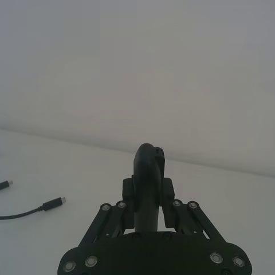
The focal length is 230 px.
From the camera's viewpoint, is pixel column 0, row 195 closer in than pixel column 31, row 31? Yes
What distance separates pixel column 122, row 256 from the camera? 10.0 cm
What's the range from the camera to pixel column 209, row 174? 39.5 cm
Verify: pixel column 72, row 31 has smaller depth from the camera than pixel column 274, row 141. No
